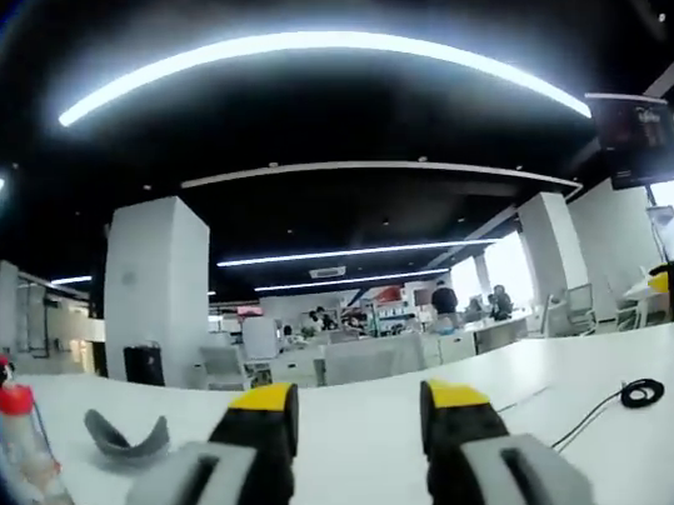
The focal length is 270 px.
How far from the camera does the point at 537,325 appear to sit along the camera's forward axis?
2328 millimetres

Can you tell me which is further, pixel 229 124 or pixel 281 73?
pixel 229 124

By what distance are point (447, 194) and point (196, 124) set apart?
3.52 metres

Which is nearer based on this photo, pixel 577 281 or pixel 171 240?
pixel 171 240

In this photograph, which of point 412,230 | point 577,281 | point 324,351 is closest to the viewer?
point 324,351

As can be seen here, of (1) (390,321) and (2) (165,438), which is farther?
(1) (390,321)

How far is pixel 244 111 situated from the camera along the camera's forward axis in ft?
6.71

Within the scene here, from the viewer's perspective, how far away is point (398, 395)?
27.38 inches

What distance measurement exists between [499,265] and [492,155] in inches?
137.19

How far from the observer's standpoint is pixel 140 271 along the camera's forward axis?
2335mm

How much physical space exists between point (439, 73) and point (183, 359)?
3.75 m

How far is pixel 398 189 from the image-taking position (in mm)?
3582

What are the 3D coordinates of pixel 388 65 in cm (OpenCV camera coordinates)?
(39.8, -157.2, 177.5)

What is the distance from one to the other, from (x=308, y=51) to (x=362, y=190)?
2143 millimetres

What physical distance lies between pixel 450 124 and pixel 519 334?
8.508 feet

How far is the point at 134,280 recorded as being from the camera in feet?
7.54

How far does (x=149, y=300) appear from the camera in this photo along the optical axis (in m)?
2.25

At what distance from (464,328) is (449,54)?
2.92m

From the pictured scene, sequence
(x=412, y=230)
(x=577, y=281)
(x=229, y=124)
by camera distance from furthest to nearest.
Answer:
(x=412, y=230) > (x=577, y=281) > (x=229, y=124)

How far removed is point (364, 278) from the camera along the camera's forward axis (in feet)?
17.60

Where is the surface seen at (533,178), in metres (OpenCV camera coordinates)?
(3.108, -1.234, 3.239)

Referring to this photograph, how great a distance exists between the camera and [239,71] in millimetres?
1641

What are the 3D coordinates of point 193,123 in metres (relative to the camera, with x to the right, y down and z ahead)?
(-1.364, -1.215, 1.993)
